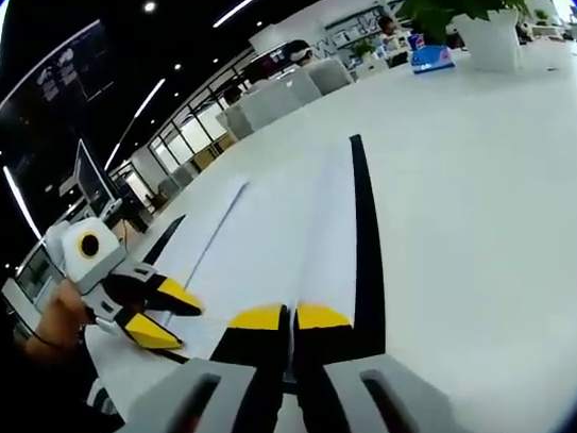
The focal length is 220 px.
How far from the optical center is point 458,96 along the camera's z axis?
0.762 ft

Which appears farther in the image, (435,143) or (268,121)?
(268,121)

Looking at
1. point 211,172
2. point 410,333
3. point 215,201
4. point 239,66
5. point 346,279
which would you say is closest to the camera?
point 410,333

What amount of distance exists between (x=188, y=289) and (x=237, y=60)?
19.021 feet

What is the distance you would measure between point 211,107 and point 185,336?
17.856 feet

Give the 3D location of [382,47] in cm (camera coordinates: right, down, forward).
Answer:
(121.3, -216.1, 208.5)

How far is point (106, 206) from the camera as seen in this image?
563 mm

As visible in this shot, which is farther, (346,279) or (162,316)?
(162,316)

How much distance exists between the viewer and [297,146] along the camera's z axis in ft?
1.427

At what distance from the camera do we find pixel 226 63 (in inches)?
174.39

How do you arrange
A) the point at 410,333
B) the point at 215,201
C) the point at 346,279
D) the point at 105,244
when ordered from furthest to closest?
the point at 215,201 > the point at 105,244 > the point at 346,279 > the point at 410,333

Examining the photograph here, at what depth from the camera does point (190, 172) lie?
507.5 cm

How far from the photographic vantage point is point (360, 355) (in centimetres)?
6.5

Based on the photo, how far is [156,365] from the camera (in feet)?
0.473

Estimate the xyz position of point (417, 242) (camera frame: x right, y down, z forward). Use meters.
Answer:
(0.078, 0.016, 0.120)

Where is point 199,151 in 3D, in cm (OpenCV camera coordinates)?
(-218.1, -156.8, 499.9)

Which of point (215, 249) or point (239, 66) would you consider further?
point (239, 66)

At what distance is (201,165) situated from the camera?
5142 millimetres

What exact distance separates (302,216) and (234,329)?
0.143 meters

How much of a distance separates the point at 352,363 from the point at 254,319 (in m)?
0.047

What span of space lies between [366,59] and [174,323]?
10.521 feet

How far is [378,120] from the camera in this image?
12.48 inches

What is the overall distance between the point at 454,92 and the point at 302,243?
35.7cm
